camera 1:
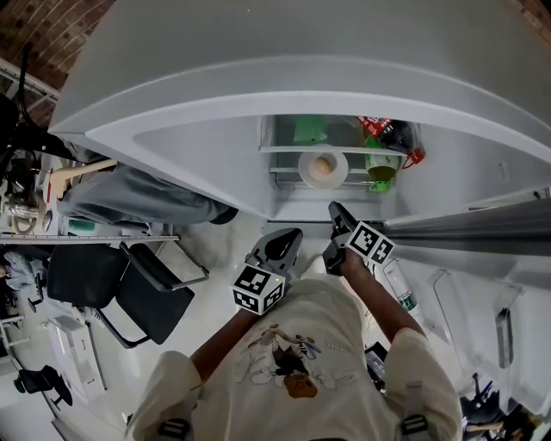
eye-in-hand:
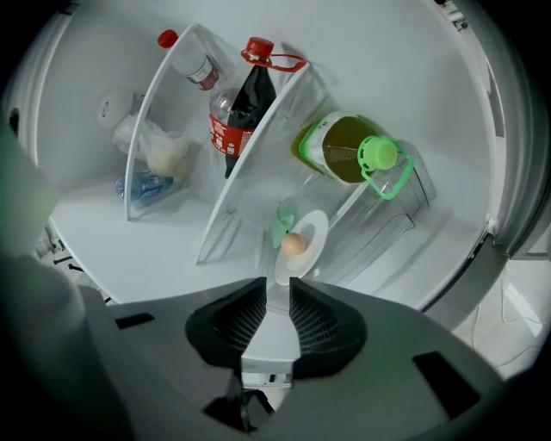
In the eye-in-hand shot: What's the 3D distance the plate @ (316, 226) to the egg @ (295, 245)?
~51 mm
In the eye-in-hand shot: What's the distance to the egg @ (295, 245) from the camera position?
~215 mm
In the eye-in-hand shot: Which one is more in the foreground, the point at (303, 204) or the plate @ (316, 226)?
The plate @ (316, 226)
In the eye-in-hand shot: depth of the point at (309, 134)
~191 mm
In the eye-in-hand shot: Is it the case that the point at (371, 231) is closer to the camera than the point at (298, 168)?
Yes
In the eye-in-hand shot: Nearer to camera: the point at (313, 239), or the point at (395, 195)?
The point at (395, 195)
